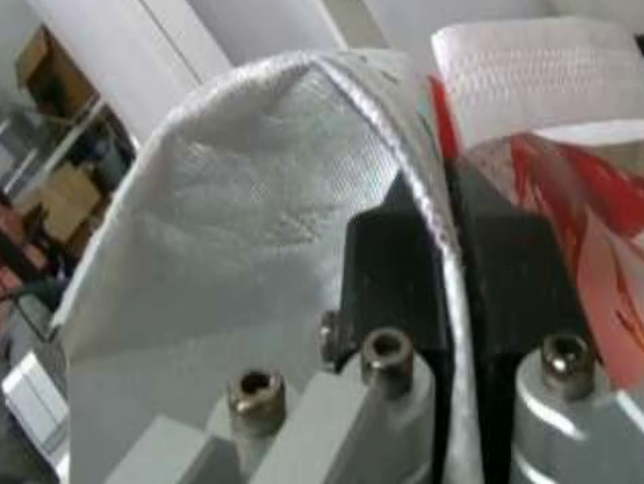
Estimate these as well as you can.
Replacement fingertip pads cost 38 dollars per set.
Depth check: which is nearer the camera, the spot at (567,471) or the white strap handle at (545,76)? Tell me briefly.
Going with the spot at (567,471).

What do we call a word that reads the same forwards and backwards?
It is called a palindrome.

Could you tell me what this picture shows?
A gripper with black fingertips is at the edge of an open bag with a silvery lining, with a cluttered room in the background.

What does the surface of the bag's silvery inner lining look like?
It looks shiny and slightly wrinkled, with a fine woven texture.

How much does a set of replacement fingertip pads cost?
38 dollars

Between the spot at (567,471) and the white strap handle at (545,76), how far is it? Measure in inches. Tell me briefly.
I get 3.8 inches.

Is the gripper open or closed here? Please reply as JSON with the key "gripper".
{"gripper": "closed"}

